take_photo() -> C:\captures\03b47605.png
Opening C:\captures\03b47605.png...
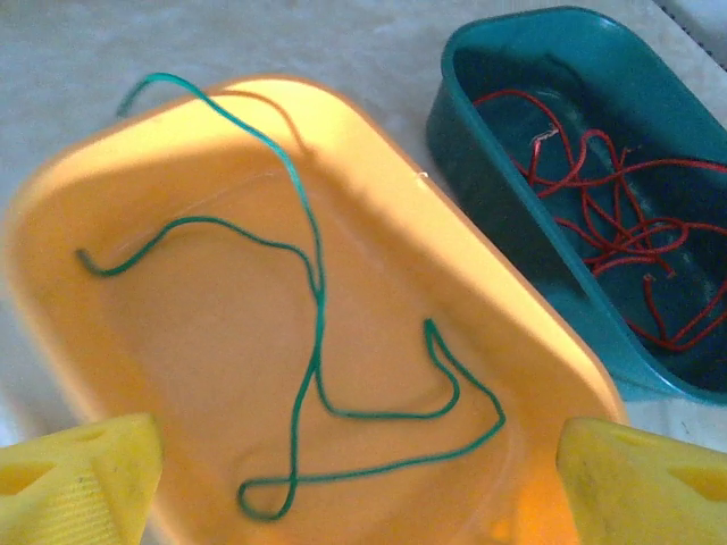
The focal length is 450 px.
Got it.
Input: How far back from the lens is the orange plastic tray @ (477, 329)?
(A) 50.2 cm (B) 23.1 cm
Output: B
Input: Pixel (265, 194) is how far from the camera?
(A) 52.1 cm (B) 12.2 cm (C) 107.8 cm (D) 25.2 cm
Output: D
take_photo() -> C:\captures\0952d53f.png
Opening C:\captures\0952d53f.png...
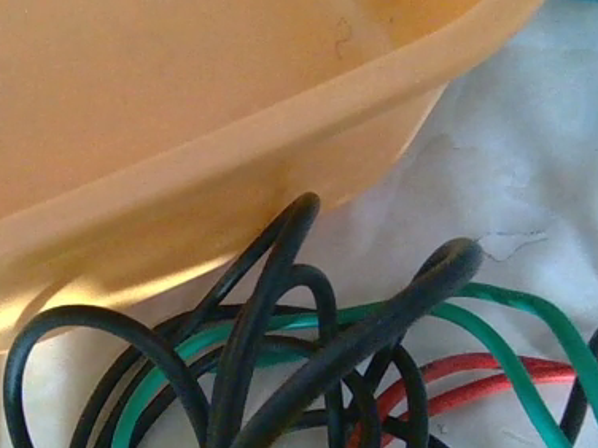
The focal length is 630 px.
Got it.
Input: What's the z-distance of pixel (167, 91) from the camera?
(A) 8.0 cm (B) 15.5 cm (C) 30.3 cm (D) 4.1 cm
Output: B
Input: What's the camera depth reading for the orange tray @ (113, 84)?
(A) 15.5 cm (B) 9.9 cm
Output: A
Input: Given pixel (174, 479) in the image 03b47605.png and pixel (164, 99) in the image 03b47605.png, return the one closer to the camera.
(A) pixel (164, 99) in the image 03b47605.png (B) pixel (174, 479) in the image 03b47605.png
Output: B
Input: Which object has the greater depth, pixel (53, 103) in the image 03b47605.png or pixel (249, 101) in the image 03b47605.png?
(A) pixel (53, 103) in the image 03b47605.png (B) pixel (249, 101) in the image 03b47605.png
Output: A
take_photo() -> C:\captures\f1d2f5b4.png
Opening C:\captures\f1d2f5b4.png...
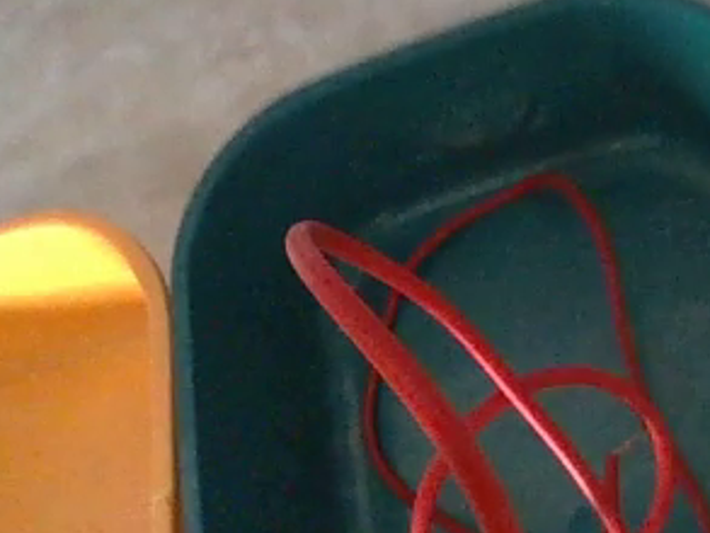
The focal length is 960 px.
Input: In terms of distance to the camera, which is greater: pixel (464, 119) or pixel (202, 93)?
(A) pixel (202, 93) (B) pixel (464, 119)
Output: A
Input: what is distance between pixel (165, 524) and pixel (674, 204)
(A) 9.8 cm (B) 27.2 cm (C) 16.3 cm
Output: C
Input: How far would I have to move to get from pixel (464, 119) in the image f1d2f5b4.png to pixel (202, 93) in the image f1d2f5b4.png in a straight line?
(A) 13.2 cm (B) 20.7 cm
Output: A
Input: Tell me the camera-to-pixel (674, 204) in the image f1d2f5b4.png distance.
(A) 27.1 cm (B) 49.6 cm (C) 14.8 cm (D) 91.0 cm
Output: A
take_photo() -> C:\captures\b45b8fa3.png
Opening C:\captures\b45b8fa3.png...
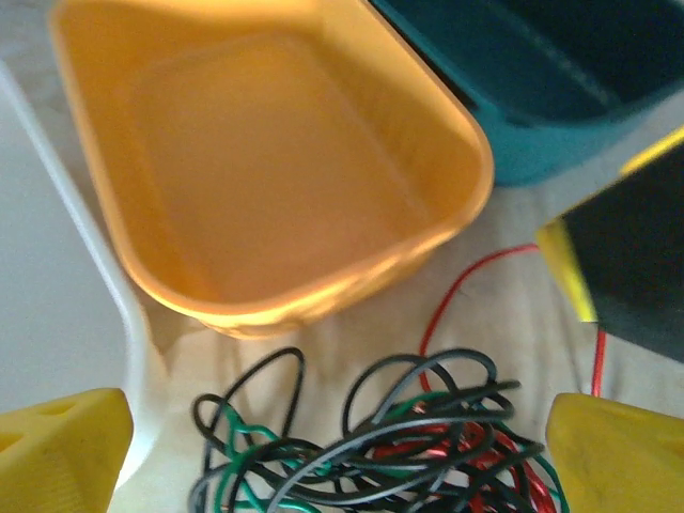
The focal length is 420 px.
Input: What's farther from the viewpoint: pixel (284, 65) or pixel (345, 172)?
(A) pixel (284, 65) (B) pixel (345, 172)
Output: A
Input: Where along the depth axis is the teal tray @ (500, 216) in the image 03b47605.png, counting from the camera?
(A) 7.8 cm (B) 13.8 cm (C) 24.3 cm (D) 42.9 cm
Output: C
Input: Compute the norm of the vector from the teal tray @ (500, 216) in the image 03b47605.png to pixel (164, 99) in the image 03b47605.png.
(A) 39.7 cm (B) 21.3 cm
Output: B
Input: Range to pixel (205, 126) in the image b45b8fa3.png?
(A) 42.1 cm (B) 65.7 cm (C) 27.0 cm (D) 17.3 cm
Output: C
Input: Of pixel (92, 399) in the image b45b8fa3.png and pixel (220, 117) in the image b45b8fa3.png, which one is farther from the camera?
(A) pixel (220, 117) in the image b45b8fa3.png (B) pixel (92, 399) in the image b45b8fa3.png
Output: A
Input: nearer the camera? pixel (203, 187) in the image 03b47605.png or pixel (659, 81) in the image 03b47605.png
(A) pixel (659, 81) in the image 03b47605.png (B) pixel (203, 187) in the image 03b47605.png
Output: B
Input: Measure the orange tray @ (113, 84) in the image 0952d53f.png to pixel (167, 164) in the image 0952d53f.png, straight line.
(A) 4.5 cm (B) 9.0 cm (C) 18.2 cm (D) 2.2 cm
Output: B
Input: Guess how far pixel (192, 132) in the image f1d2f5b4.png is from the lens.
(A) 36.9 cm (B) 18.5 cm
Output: A
